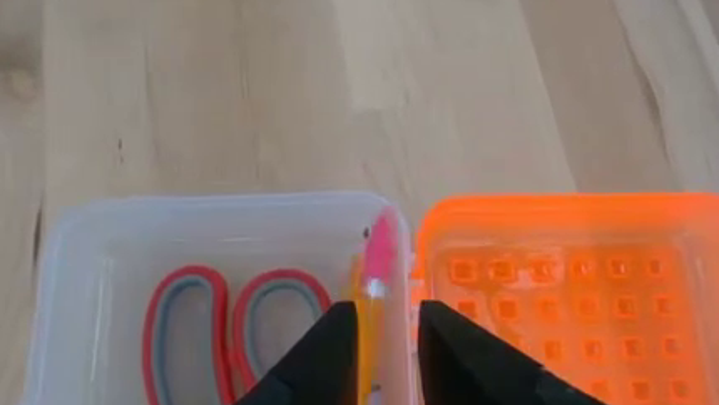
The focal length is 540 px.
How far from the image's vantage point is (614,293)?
0.758 feet

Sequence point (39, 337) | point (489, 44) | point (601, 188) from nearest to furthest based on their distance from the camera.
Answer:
point (39, 337) < point (601, 188) < point (489, 44)

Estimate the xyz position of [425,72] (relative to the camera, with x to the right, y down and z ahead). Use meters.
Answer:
(0.032, -0.062, 0.269)

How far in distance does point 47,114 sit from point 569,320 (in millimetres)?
252

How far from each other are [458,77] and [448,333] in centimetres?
20.1

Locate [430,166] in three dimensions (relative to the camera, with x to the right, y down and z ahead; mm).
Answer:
(32, -16, 252)

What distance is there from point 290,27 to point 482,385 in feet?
0.779

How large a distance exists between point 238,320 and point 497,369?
0.517ft

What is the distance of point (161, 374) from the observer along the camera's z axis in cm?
20.8

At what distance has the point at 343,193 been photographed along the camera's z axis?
0.803ft

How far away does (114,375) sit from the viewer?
210 mm

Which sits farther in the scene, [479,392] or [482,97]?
[482,97]

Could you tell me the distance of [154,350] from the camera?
0.210m

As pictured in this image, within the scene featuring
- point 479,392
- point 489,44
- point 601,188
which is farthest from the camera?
point 489,44

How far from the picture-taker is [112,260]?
8.95 inches

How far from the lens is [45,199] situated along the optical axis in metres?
0.237

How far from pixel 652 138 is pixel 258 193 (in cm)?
18.7

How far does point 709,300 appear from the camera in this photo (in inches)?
8.97

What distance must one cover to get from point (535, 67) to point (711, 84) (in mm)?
87

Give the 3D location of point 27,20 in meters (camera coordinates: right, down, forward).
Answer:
(-0.165, -0.090, 0.269)

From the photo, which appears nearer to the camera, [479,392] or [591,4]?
[479,392]

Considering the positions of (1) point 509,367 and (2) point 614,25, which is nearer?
(1) point 509,367

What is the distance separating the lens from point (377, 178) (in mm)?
249
